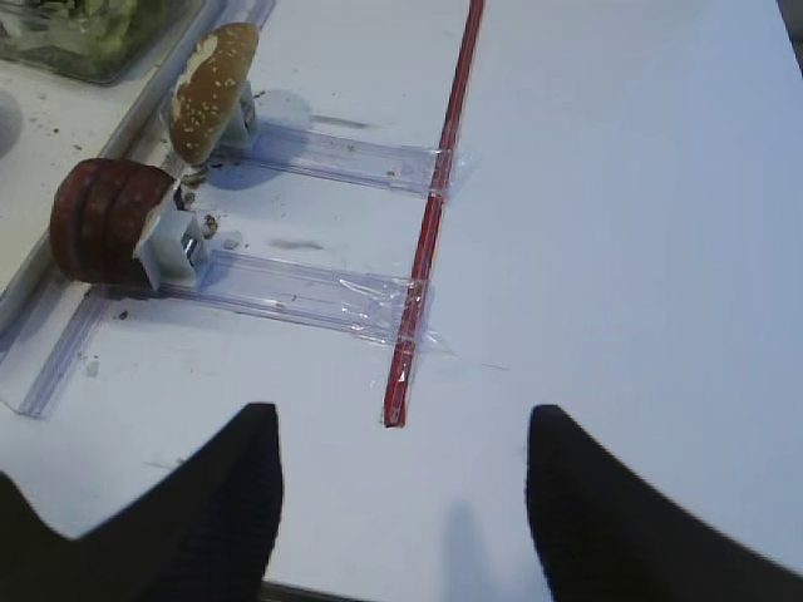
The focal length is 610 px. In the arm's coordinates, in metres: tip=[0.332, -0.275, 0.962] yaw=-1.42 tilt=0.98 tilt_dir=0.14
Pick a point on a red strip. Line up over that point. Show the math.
Red strip: at (433, 213)
Spot straight below the gripper: (391, 589)
Error right in the picture ≈ 0.024 m
Error up in the picture ≈ 0.210 m
Picture right, in the arm's axes = (cos(yaw), sin(yaw)) = (cos(-1.42), sin(-1.42)) = (0.150, -0.989)
Picture up, in the arm's axes = (-sin(yaw), cos(yaw)) = (0.989, 0.150)
Move = error right × picture right + error up × picture up = 0.024 × (0.150, -0.989) + 0.210 × (0.989, 0.150) = (0.211, 0.008) m
New position = tip + move = (0.332, -0.275) + (0.211, 0.008) = (0.543, -0.267) m
Distance to move = √(0.211² + 0.008²) = 0.211 m
Lined up before the move (within 0.02 m)? 0.211 ≥ 0.02, so no
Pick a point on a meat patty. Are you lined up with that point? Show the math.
Meat patty: at (107, 220)
Spot straight below the gripper: (391, 589)
Error right in the picture ≈ -0.137 m
Error up in the picture ≈ 0.148 m
Picture right, in the arm's axes = (cos(yaw), sin(yaw)) = (cos(-1.42), sin(-1.42)) = (0.150, -0.989)
Picture up, in the arm's axes = (-sin(yaw), cos(yaw)) = (0.989, 0.150)
Move = error right × picture right + error up × picture up = -0.137 × (0.150, -0.989) + 0.148 × (0.989, 0.150) = (0.126, 0.158) m
New position = tip + move = (0.332, -0.275) + (0.126, 0.158) = (0.458, -0.117) m
Distance to move = √(0.126² + 0.158²) = 0.202 m
Lined up (within 0.02 m)? 0.202 ≥ 0.02, so no
